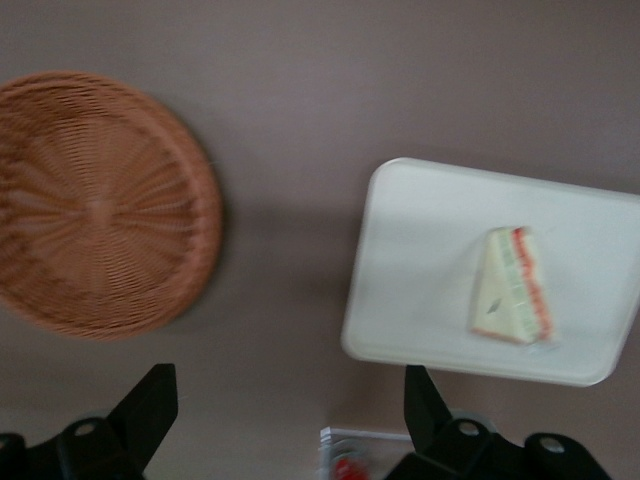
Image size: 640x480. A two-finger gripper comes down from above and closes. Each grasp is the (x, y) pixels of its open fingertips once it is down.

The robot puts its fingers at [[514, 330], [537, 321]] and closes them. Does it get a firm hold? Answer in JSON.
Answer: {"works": false, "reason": "too_narrow"}

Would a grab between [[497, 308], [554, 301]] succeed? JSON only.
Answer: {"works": true}

